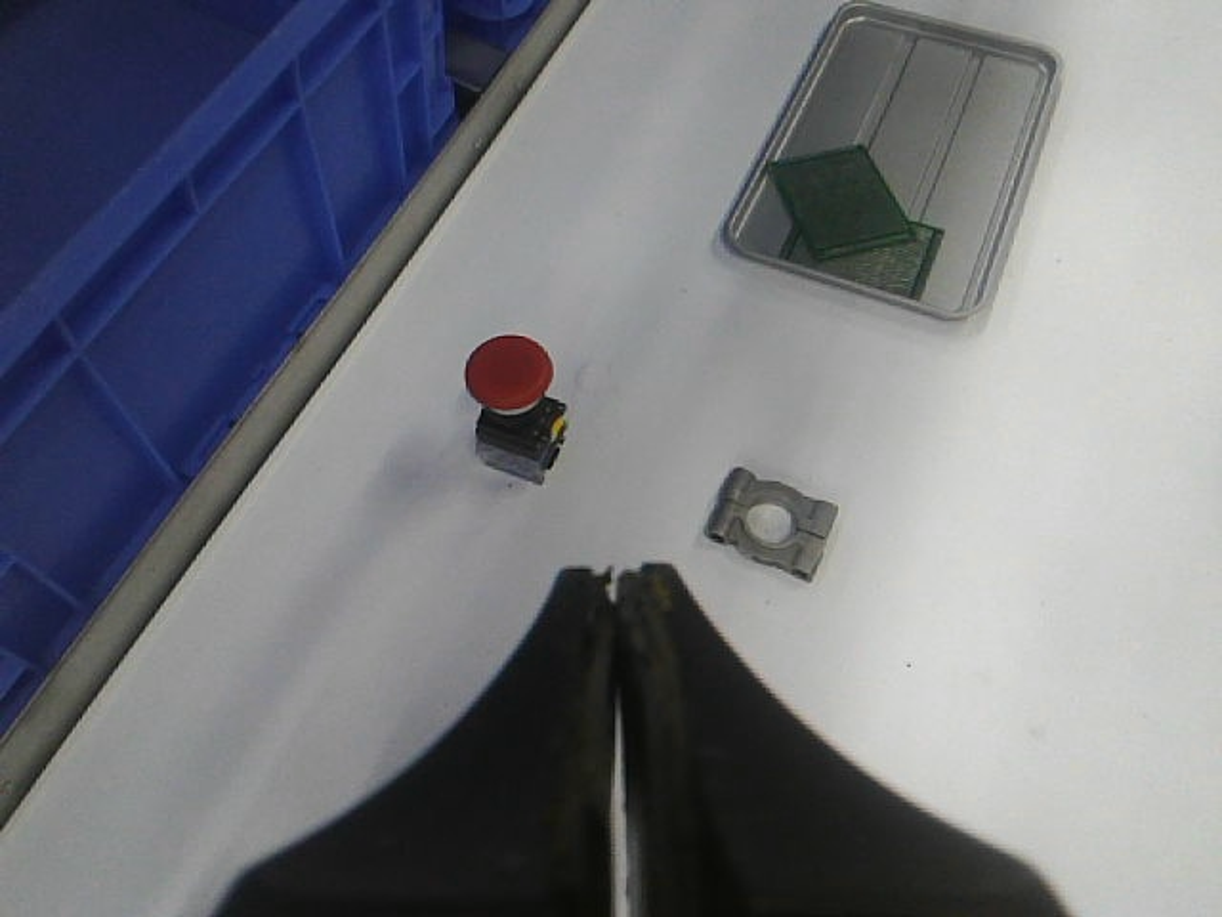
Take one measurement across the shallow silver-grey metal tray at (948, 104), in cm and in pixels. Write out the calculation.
Actual span ~ 15.0 cm
Edge pixels: (782, 116), (1024, 194)
Apparent span = sqrt((1024 - 782)**2 + (194 - 116)**2) = 254 px
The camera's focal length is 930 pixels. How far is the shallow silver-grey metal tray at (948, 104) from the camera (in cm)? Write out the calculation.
Distance from the camera = focal length * actual span / apparent span = 930 * 15.0 / 254 = 54.9 cm
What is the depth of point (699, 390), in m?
0.489
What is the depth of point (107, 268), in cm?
32.5
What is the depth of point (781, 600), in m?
0.430
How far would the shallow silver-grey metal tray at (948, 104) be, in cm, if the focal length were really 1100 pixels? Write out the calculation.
Distance from the camera = focal length * actual span / apparent span = 1100 * 15.0 / 254 = 65.0 cm
